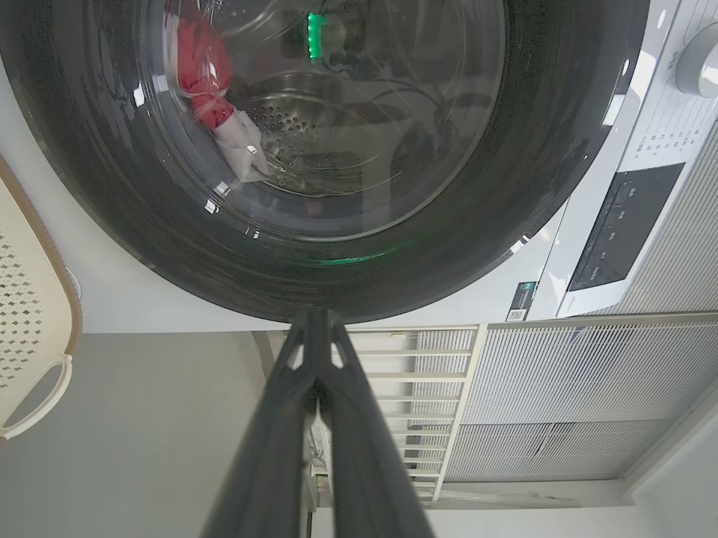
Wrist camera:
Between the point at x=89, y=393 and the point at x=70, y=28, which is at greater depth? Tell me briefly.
That's the point at x=89, y=393.
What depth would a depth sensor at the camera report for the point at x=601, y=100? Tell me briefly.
11.1 inches from the camera.
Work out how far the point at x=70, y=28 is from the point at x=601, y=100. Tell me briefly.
Roughly 16.1 inches in a straight line.
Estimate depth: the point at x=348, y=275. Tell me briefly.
Its depth is about 15.6 inches.
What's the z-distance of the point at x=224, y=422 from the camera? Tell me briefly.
Approximately 46.7 inches.
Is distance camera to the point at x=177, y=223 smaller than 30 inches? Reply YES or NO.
YES
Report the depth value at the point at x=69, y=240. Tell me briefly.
Close to 15.3 inches.
